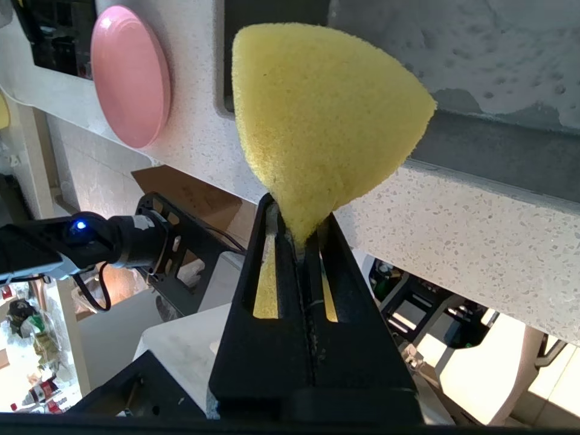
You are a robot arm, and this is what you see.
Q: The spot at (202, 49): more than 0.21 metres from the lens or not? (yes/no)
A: yes
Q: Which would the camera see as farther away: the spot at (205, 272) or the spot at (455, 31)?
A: the spot at (205, 272)
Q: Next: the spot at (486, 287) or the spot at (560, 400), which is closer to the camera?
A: the spot at (486, 287)
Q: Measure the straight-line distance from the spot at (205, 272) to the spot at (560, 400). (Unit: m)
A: 1.190 metres
